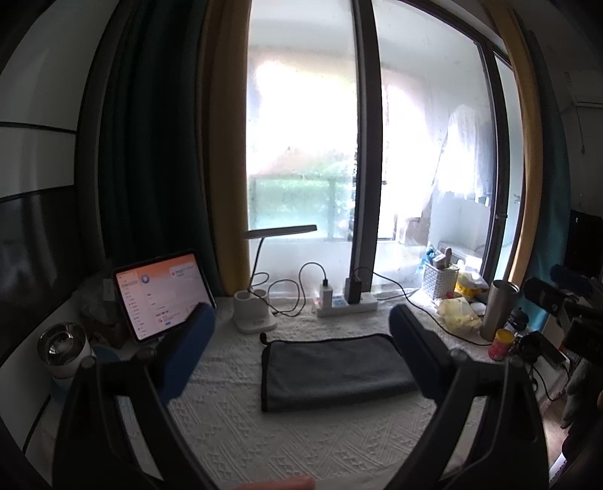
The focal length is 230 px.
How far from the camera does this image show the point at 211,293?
0.640 meters

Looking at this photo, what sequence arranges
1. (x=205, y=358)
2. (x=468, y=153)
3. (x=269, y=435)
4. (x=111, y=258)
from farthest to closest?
(x=468, y=153)
(x=111, y=258)
(x=205, y=358)
(x=269, y=435)

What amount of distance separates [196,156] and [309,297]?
0.525m

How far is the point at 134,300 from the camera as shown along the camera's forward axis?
42.0 cm

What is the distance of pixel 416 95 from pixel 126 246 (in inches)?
44.71

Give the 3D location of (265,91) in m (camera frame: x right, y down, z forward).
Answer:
(-0.116, -0.508, 0.633)

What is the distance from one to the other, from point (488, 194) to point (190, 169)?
135.2 centimetres

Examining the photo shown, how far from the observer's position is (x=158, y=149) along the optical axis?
47.9cm

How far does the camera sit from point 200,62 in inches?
15.59

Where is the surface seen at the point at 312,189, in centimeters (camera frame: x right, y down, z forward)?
(4.3, -18.8, 76.0)

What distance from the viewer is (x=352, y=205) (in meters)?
0.804

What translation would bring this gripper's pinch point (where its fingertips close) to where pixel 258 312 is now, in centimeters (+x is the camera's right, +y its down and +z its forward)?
(-10.9, 13.9, 44.7)

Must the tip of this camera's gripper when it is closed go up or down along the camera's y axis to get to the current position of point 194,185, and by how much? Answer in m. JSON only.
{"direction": "up", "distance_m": 0.182}

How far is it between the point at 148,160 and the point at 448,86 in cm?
119.0

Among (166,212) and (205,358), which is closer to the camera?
(205,358)

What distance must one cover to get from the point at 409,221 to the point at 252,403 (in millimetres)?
808

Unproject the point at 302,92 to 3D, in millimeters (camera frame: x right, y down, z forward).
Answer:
(7, -512, 657)

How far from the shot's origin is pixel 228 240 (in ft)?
1.984

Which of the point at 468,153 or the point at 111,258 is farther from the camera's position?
the point at 468,153

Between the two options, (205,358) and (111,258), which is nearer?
(205,358)

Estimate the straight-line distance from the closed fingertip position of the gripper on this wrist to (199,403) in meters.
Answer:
0.345

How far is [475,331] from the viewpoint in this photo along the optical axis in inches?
18.14

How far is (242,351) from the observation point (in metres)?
0.463

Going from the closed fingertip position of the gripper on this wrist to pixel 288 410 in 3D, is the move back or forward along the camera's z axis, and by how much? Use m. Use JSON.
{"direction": "forward", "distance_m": 0.184}

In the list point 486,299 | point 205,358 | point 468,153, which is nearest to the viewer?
point 205,358

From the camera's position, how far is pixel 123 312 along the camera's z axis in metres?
0.390

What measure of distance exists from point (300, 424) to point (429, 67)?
124.7cm
